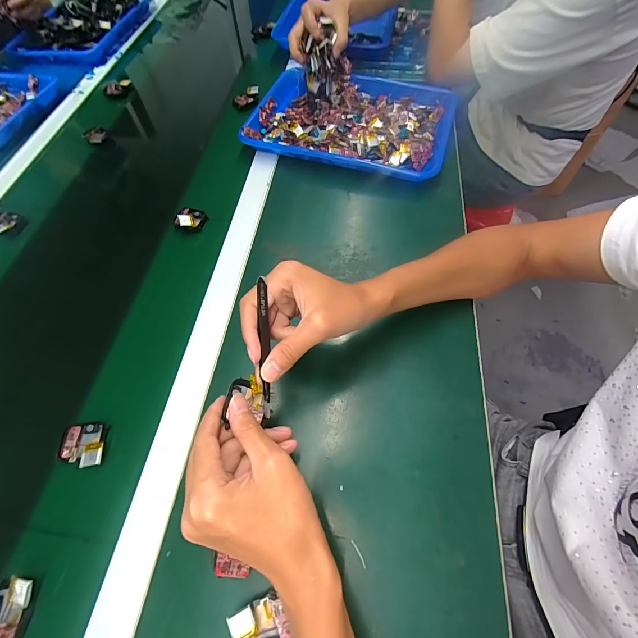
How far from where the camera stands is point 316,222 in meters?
0.484

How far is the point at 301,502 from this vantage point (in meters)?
0.226

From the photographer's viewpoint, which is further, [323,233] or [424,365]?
[323,233]

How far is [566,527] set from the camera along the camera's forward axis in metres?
0.315

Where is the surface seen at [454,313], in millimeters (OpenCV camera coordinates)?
(162, -6, 393)

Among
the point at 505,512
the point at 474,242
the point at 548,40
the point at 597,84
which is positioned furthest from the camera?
the point at 597,84

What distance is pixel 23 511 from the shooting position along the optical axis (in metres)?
0.802

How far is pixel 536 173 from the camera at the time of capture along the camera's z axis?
771 mm

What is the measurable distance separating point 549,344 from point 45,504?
52.26 inches

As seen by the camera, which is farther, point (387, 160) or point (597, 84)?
point (597, 84)

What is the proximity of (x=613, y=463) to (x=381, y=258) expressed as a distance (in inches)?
12.46

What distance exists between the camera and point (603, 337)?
111.7cm

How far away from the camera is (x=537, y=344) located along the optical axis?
112.0cm

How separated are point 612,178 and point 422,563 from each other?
1.850m

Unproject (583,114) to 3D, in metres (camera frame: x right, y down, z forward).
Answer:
(0.523, -0.404, 0.650)

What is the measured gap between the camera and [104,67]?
73.6 centimetres

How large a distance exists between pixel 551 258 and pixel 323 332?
0.273 metres

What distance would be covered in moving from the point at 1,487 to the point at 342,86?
1.184 metres

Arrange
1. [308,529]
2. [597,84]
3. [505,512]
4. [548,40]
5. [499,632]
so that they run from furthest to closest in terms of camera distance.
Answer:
[597,84], [548,40], [505,512], [499,632], [308,529]

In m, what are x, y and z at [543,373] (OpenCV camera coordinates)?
(0.728, 0.178, 1.065)

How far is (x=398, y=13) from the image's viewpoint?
2.422 feet

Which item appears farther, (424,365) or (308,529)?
(424,365)

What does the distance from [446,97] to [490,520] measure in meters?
0.652
